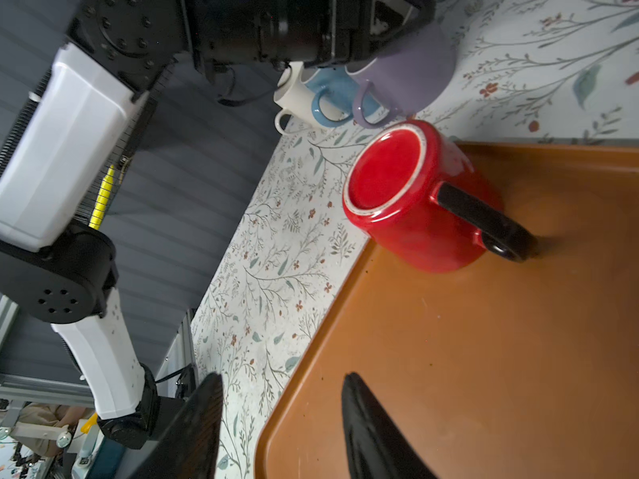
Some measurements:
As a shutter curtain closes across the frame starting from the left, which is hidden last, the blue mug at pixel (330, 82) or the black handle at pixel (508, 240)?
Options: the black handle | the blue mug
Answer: the black handle
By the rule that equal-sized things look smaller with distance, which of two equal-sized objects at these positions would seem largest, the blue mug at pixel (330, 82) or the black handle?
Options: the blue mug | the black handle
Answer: the black handle
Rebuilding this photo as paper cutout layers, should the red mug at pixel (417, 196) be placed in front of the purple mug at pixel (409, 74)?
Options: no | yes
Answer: yes
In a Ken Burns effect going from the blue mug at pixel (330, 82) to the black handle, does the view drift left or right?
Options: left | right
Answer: right
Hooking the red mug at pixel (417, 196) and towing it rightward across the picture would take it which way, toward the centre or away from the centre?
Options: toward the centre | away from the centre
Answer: away from the centre
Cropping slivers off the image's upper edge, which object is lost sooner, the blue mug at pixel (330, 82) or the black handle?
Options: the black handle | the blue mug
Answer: the blue mug
